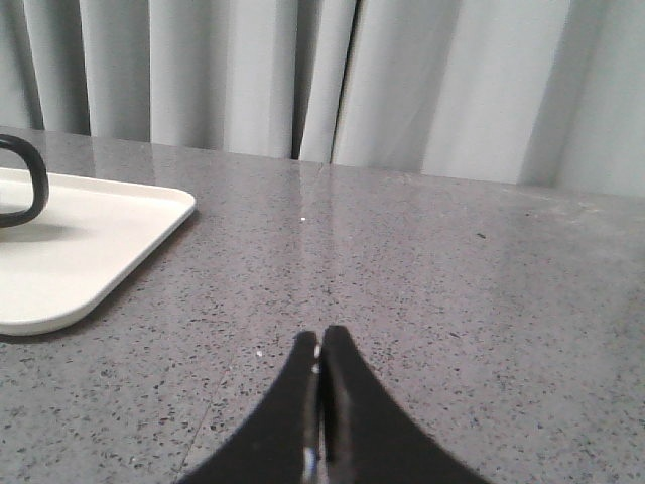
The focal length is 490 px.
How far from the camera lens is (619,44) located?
1.904 feet

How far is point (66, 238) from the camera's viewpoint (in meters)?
0.37

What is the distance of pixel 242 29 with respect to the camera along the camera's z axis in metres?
0.60

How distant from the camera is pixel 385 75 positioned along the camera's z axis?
1.948 feet

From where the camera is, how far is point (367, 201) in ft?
1.69

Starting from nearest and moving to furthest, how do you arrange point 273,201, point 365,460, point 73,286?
1. point 365,460
2. point 73,286
3. point 273,201

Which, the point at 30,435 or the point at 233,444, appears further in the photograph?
the point at 30,435

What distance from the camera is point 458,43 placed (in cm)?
60.4

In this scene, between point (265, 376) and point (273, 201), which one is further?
point (273, 201)

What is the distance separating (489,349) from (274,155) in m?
0.42

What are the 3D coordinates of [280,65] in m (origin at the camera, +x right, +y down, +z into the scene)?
(-0.046, -0.197, 0.595)

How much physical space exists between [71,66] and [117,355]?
21.32 inches

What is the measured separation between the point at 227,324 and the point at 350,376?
211 millimetres

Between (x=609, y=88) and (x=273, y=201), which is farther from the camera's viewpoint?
(x=609, y=88)

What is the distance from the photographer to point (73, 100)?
2.221 ft

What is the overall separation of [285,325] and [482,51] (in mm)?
455

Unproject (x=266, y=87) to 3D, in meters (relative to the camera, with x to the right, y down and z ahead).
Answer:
(-0.064, -0.174, 0.605)

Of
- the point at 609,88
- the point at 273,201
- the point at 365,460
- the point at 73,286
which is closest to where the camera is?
the point at 365,460

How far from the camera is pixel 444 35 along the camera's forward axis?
0.60 meters

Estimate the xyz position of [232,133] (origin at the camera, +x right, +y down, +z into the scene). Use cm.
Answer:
(-11.5, -12.7, 65.3)

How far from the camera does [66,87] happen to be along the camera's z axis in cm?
66.6

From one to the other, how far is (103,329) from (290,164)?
0.38 metres

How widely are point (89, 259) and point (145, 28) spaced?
40.6 cm
